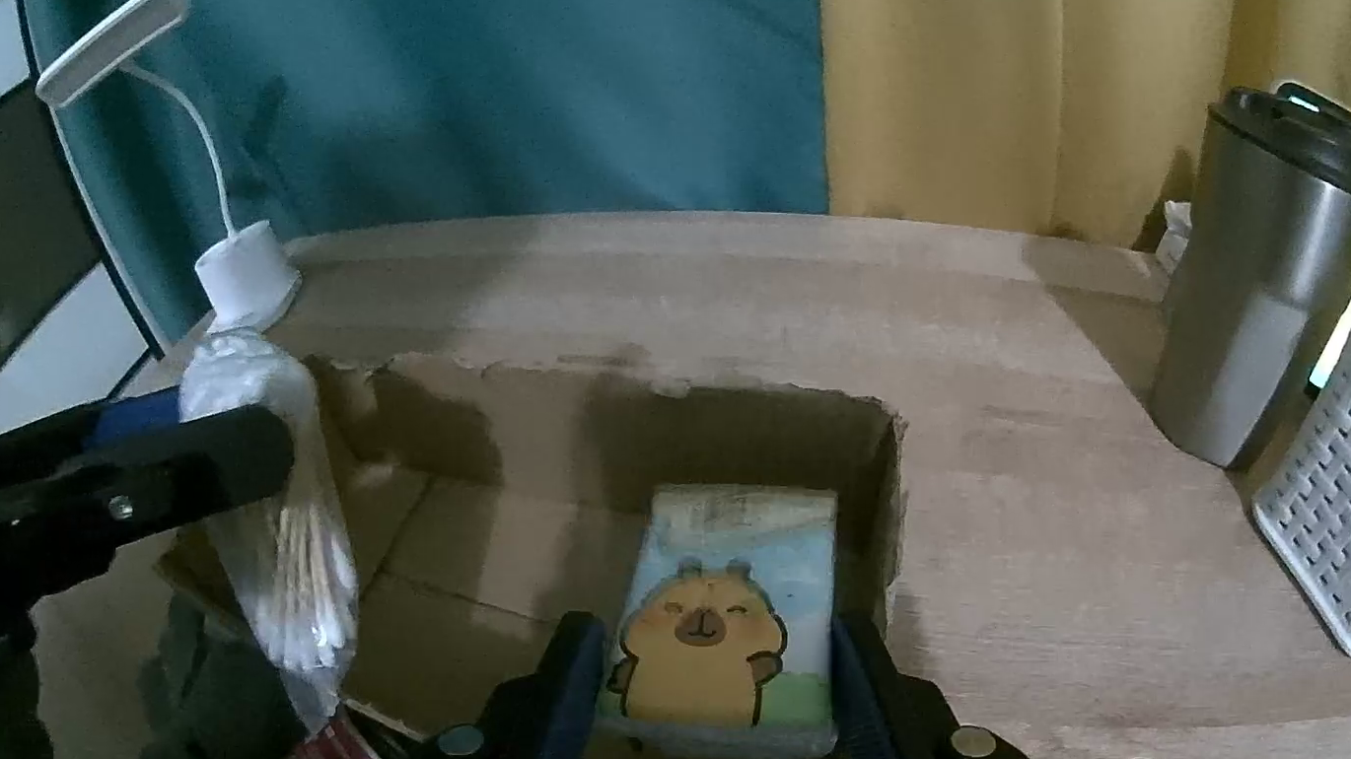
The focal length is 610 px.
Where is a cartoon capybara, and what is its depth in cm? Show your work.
Location: (704, 641)
Edges: (621, 634), (784, 649)
Size in pixels = sqrt((784 - 621)**2 + (649 - 634)**2) = 164 px
True size ~ 3.3 cm
Distance = focal length * true size / size in pixels = 610 * 3.3 / 164 = 12.3 cm
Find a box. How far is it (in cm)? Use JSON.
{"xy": [496, 494], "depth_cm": 25.4}
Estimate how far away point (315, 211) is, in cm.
50.5
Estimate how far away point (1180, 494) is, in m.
0.213
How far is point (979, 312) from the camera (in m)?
0.316
